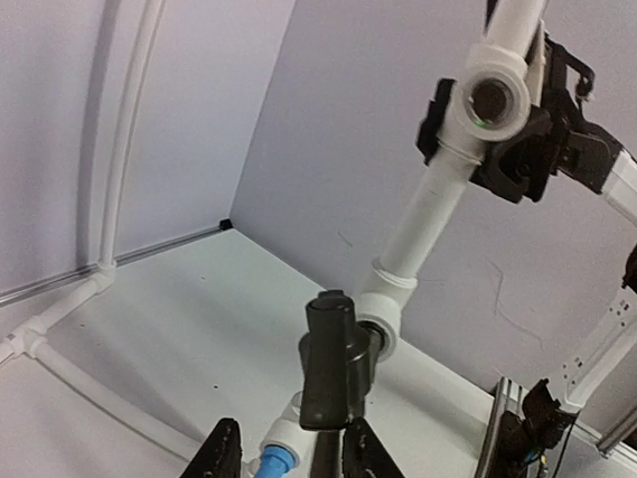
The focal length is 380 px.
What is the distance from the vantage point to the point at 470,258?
0.68 metres

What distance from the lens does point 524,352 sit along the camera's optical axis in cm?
66.1

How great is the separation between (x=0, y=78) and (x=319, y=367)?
51.7 centimetres

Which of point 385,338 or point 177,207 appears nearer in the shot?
point 385,338

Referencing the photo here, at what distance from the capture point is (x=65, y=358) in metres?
0.41

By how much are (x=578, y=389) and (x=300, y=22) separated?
0.84m

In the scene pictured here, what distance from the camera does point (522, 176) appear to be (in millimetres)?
221

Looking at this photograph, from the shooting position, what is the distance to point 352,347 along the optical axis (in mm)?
147

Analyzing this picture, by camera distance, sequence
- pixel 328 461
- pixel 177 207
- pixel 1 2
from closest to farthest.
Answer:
pixel 328 461, pixel 1 2, pixel 177 207

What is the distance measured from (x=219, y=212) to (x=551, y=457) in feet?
2.94

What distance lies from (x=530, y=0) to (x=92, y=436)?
558mm

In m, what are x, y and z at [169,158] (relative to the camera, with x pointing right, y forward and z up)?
(-0.283, 0.677, 0.154)

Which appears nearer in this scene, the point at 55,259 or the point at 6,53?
the point at 6,53

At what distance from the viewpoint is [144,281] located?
2.061ft

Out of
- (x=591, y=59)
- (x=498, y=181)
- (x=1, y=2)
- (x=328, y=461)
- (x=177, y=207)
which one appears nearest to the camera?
(x=328, y=461)

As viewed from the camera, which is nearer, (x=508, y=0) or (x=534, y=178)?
(x=508, y=0)

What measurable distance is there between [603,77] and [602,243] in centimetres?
28.5

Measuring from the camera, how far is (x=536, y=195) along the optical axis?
0.749 ft

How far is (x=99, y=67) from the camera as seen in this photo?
45.1 cm

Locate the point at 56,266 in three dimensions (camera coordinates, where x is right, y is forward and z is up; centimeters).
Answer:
(-45.3, 55.1, -4.9)

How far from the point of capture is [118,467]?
334mm

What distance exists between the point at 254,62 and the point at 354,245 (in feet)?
1.44

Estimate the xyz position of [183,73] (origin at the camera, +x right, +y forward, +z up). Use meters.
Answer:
(-0.236, 0.599, 0.293)
